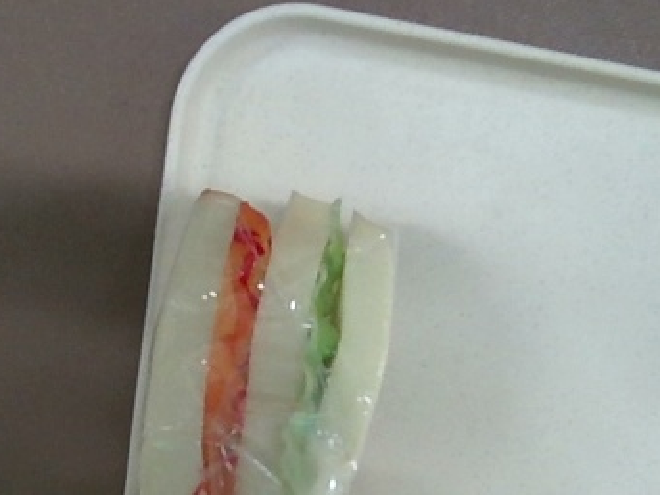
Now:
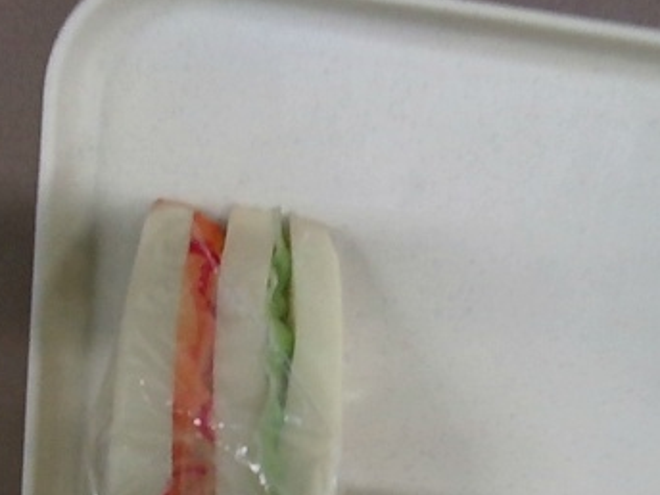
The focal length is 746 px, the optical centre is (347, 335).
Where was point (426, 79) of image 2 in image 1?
[511, 117]
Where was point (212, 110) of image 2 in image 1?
[315, 137]
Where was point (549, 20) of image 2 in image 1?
[626, 69]
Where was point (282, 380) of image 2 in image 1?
moved
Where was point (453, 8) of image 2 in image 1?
[540, 56]
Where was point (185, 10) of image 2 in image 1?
[297, 47]
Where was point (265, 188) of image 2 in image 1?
[359, 209]
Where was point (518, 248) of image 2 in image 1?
[585, 272]
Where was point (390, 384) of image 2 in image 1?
[461, 390]
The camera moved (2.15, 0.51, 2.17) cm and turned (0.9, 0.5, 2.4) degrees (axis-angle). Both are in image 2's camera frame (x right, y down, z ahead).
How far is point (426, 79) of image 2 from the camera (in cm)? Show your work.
Match in image 1: (511, 117)
Lens distortion: small
With the camera's turn undone = (511, 117) rotated by (-0.9, -0.5, -2.4) degrees = (495, 124)
Shift in x = 495 − 426 = 69 px
Pixels from centre = 495 − 347 = 148 px
Depth = (focal length × move right − pixels from centre × move ahead) / shift = (746 × 2.15 − 148 × 2.17) / 69 = (1603.9 − 321.16) / 69 = 1282.74 / 69 = 18.6 cm
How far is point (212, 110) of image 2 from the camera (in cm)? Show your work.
Match in image 1: (315, 137)
Lens distortion: small
With the camera's turn undone = (315, 137) rotated by (-0.9, -0.5, -2.4) degrees = (301, 151)
Shift in x = 301 − 212 = 89 px
Pixels from centre = 301 − 347 = -46 px
Depth = (focal length × move right − pixels from centre × move ahead) / shift = (746 × 2.15 − (-46) × 2.17) / 89 = (1603.9 − (-99.82)) / 89 = 1703.72 / 89 = 19.1 cm
